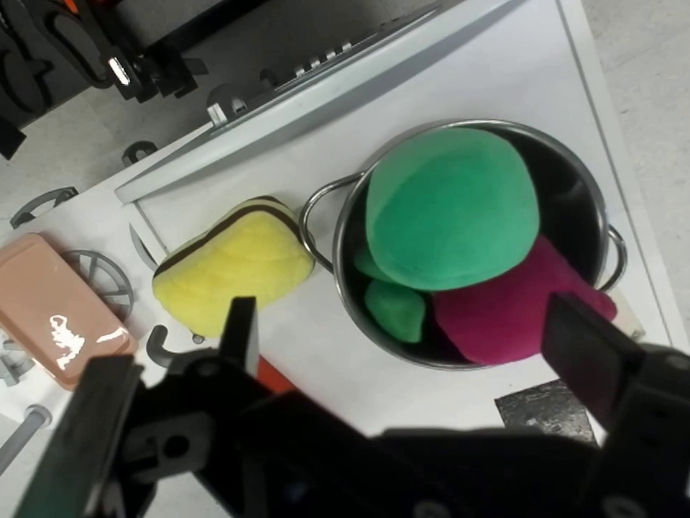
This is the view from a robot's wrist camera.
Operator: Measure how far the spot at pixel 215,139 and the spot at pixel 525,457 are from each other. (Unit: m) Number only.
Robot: 0.193
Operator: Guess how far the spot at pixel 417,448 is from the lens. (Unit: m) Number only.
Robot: 0.091
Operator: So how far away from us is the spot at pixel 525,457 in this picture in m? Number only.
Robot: 0.093
